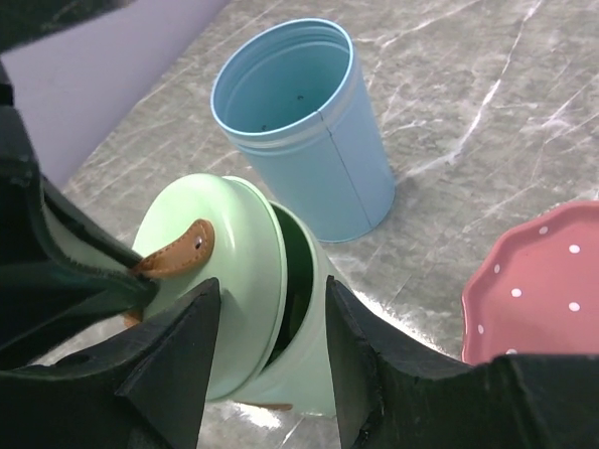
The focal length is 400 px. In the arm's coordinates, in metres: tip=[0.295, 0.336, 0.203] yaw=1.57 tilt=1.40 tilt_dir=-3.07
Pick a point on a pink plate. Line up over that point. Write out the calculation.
Pink plate: at (531, 299)
Spot straight below the gripper: (281, 298)
Gap right in the image ≈ 0.114 m
Gap up in the image ≈ 0.043 m
Image right, in the arm's axes = (cos(yaw), sin(yaw)) = (cos(1.57), sin(1.57)) = (0.001, 1.000)
Image up, in the arm's axes = (-sin(yaw), cos(yaw)) = (-1.000, 0.001)
Move = gap right × image right + gap up × image up = 0.114 × (0.001, 1.000) + 0.043 × (-1.000, 0.001) = (-0.043, 0.114) m
New position = tip + move = (0.295, 0.336) + (-0.043, 0.114) = (0.252, 0.450) m
Distance to move = √((-0.043)² + 0.114²) = 0.122 m
Already lined up (within 0.02 m)? 0.122 ≥ 0.02, so no
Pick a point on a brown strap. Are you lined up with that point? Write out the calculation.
Brown strap: at (190, 251)
Spot straight below the gripper: (281, 298)
Gap right in the image ≈ -0.034 m
Gap up in the image ≈ 0.020 m
Image right, in the arm's axes = (cos(yaw), sin(yaw)) = (cos(1.57), sin(1.57)) = (0.001, 1.000)
Image up, in the arm's axes = (-sin(yaw), cos(yaw)) = (-1.000, 0.001)
Move = gap right × image right + gap up × image up = -0.034 × (0.001, 1.000) + 0.020 × (-1.000, 0.001) = (-0.020, -0.034) m
New position = tip + move = (0.295, 0.336) + (-0.020, -0.034) = (0.275, 0.302) m
Distance to move = √((-0.020)² + (-0.034)²) = 0.039 m
Lined up (within 0.02 m)? 0.039 ≥ 0.02, so no
